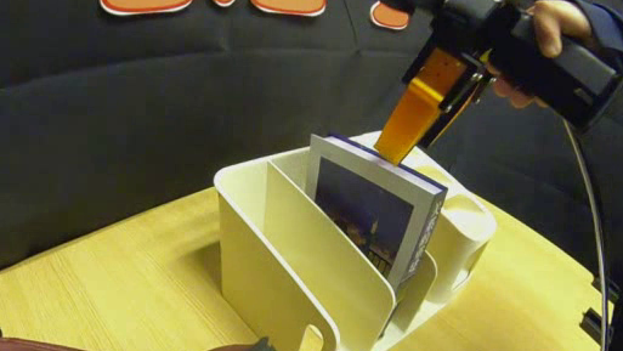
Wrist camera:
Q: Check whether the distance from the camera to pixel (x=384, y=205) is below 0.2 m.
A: No.
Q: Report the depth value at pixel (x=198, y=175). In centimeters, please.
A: Roughly 66.9 cm.
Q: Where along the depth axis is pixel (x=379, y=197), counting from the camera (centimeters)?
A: Roughly 40.9 cm.
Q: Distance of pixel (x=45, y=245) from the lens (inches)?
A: Roughly 19.3 in.
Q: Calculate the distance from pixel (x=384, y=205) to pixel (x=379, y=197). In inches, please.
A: Roughly 0.4 in.
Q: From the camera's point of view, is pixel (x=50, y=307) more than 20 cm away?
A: Yes.
